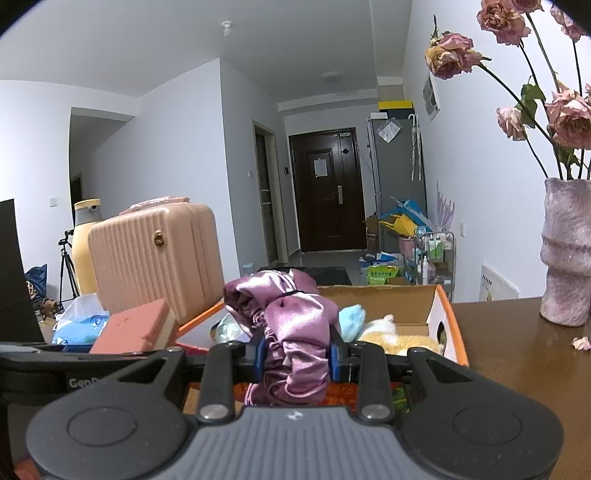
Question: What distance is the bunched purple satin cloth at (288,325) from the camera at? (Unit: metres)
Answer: 0.12 m

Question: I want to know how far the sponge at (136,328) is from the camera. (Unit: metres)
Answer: 0.19 m

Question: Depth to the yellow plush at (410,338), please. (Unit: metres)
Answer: 0.28 m

